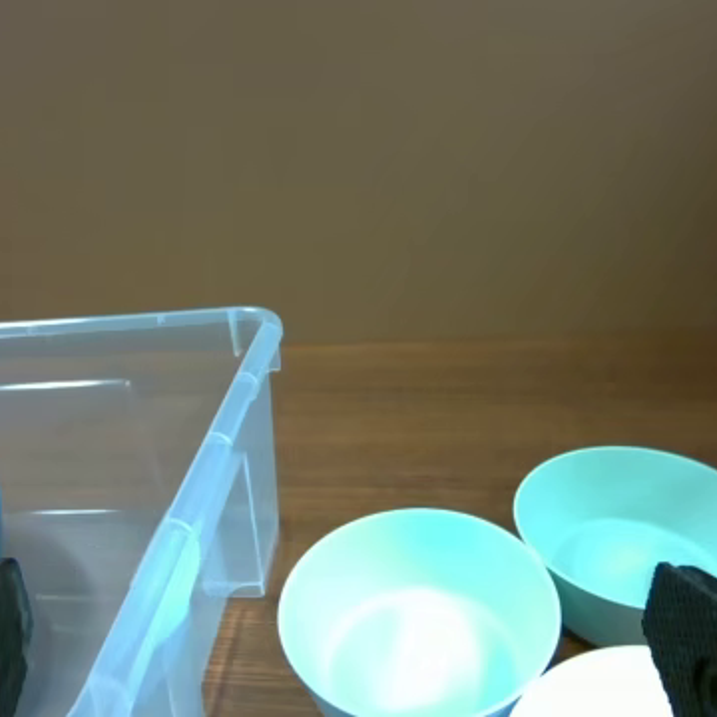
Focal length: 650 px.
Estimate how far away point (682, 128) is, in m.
0.531
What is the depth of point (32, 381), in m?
0.382
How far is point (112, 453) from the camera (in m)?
0.400
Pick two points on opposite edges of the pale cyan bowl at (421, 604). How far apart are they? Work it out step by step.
Real span ≈ 11.8 cm
Opposite edges: (279, 612), (558, 612)
Apparent span = 558 - 279 = 279 px
